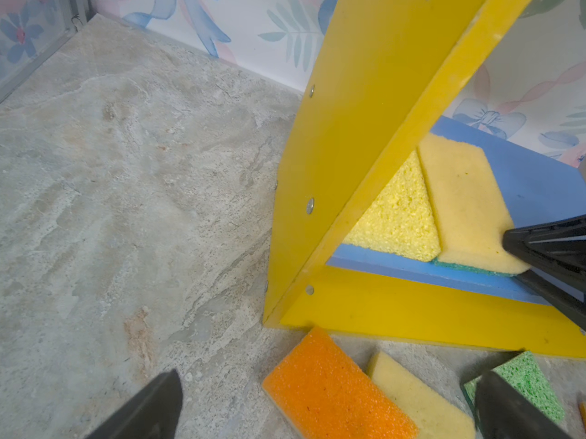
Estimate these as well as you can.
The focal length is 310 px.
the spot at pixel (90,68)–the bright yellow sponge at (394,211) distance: 41.7 cm.
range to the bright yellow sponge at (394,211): 20.5 cm.
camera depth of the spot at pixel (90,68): 41.0 cm.
